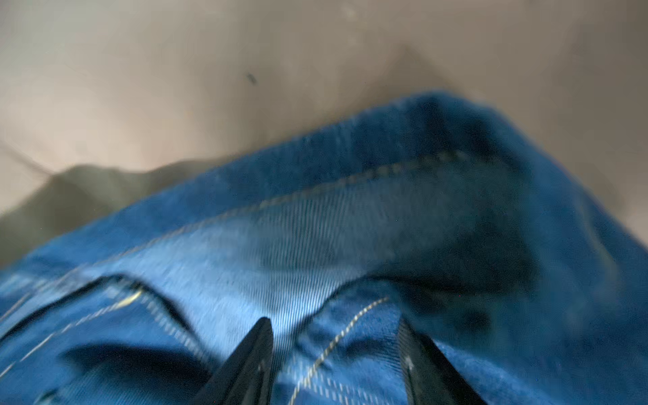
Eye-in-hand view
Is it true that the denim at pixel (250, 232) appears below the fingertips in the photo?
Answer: No.
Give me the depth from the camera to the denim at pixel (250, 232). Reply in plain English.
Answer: Somewhere near 11.0 centimetres.
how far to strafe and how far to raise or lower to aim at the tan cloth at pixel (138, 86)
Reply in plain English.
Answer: That's 8.9 centimetres left and 8.5 centimetres up.
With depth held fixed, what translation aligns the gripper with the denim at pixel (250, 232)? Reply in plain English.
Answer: You'd go 3.7 centimetres left and 2.6 centimetres up.
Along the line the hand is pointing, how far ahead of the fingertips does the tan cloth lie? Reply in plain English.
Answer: 5.5 centimetres from the fingertips.
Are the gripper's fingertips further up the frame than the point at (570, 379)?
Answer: Yes.
